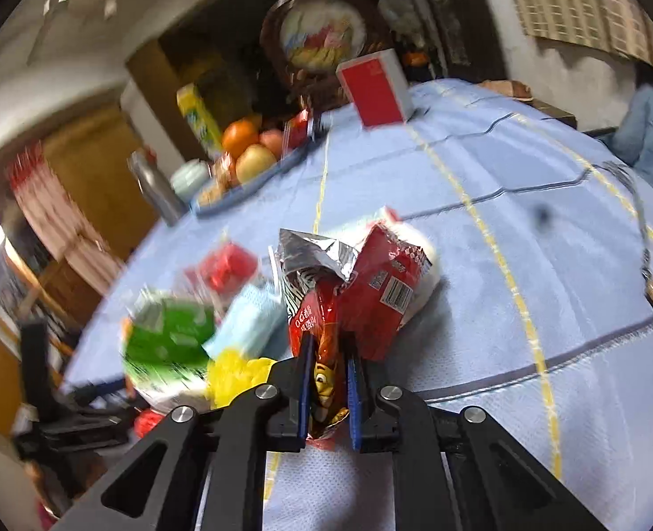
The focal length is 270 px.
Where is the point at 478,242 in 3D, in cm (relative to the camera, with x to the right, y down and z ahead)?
(11.5, -1.8, 18.3)

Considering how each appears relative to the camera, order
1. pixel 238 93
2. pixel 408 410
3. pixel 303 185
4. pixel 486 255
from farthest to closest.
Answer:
1. pixel 238 93
2. pixel 303 185
3. pixel 486 255
4. pixel 408 410

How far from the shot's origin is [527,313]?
0.128 metres

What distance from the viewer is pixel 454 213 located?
218mm

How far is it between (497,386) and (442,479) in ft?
0.309

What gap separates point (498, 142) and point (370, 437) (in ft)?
1.164

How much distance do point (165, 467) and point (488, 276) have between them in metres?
0.192

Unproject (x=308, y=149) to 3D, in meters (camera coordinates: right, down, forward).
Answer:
(-0.037, -0.241, 0.530)

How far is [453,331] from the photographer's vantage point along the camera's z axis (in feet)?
0.479

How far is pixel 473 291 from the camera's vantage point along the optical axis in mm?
159

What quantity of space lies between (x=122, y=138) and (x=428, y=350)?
2.740 m

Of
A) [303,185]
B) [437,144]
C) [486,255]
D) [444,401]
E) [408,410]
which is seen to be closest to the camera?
[408,410]

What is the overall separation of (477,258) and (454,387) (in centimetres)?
9.6

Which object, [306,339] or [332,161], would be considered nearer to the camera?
[306,339]

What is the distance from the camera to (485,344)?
13.0 cm

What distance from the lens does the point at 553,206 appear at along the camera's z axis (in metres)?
0.168

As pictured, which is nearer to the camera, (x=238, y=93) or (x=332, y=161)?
(x=332, y=161)

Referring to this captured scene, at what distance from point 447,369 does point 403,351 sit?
0.098 ft

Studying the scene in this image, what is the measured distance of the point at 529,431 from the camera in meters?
0.084

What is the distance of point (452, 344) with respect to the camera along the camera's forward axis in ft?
0.463

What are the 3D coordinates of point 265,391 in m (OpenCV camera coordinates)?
(-0.019, 0.038, 0.076)

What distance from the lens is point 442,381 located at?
12.8 cm

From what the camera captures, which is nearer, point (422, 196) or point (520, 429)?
point (520, 429)
